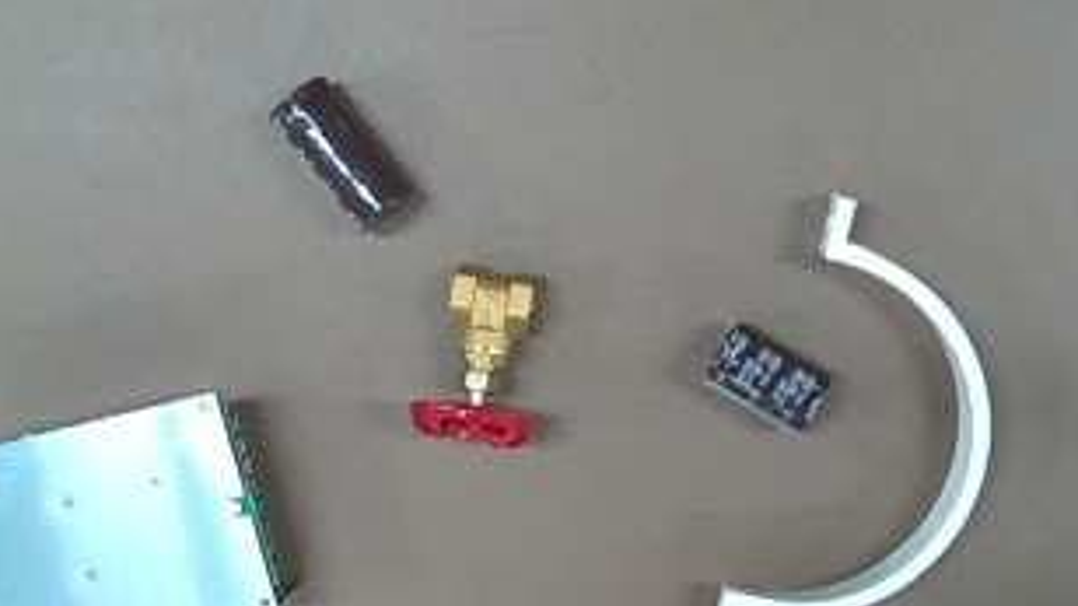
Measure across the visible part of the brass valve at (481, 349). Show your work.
Physical size ≈ 5.4 cm
Opposite edges: (470, 400), (498, 273)
Size in pixels = √((498 - 470)² + (400 - 273)²) = 130 px
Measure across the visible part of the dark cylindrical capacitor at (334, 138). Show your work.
Physical size ≈ 6.4 cm
Opposite edges: (295, 91), (395, 212)
Size in pixels = √((395 - 295)² + (212 - 91)²) = 157 px
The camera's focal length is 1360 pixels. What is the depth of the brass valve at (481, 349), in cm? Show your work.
Depth = focal length · physical size / size in pixels = 1360 · 5.4 / 130 = 56.5 cm
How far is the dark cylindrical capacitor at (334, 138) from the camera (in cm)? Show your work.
Depth = focal length · physical size / size in pixels = 1360 · 6.4 / 157 = 55.4 cm
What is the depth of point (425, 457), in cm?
60.6
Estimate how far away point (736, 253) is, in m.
0.581
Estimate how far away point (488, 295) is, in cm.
56.8
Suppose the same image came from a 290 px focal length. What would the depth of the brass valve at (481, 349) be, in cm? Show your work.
Depth = focal length · physical size / size in pixels = 290 · 5.4 / 130 = 12.0 cm
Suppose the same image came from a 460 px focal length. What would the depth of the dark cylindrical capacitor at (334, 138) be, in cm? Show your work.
Depth = focal length · physical size / size in pixels = 460 · 6.4 / 157 = 18.8 cm
